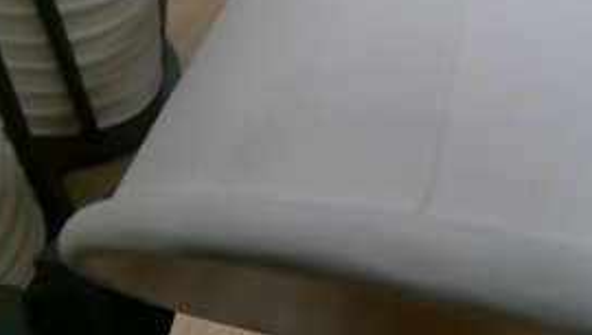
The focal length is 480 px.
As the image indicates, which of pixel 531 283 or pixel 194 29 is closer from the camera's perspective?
pixel 531 283

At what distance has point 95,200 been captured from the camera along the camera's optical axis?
224 mm

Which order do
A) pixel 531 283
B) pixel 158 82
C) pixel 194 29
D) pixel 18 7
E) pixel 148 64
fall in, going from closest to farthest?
pixel 531 283 → pixel 18 7 → pixel 148 64 → pixel 158 82 → pixel 194 29

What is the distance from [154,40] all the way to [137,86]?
2.3cm

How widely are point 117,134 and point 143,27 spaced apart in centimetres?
5.4

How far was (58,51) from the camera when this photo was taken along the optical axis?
17.9cm

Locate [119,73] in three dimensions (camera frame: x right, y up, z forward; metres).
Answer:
(-0.075, 0.040, 0.211)

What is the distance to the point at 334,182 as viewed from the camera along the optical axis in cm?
4.7

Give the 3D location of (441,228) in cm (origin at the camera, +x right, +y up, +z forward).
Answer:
(1.3, -0.6, 4.2)

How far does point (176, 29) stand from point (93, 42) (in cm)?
10.9

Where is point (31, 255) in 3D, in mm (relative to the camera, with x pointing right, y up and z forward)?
(-97, -33, 184)

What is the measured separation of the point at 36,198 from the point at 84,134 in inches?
1.50

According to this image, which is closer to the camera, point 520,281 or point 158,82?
point 520,281

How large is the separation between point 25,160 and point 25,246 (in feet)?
0.100

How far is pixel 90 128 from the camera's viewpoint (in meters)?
0.219

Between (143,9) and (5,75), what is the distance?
0.229ft

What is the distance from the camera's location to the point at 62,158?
0.725ft

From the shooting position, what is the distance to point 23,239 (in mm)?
176

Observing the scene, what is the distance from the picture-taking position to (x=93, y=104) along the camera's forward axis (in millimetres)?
214

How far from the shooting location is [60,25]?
171 millimetres

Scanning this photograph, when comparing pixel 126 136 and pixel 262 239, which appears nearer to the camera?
pixel 262 239

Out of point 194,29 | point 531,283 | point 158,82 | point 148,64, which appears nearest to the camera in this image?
point 531,283

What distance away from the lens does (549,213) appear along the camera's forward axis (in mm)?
41
